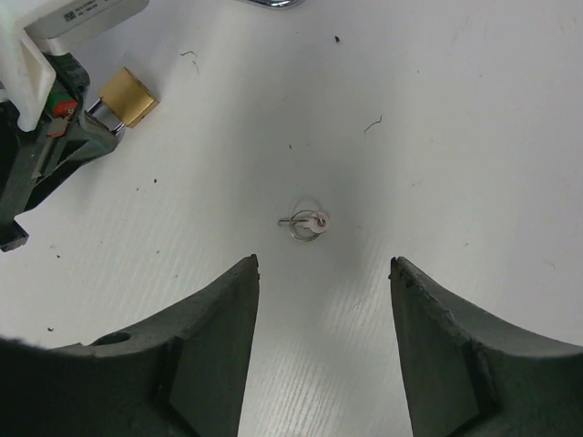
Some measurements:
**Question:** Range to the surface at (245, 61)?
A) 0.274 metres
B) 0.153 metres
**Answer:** A

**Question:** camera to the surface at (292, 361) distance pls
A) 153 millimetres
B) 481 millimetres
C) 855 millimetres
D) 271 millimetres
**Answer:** D

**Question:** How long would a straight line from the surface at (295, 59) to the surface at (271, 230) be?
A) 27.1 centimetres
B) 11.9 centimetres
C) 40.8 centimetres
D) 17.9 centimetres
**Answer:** B

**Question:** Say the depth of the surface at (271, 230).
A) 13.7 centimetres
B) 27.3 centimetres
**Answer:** B

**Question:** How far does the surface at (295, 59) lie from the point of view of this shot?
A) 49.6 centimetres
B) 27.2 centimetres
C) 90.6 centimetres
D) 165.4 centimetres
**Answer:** B

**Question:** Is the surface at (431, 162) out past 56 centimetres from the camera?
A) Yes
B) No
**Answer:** B

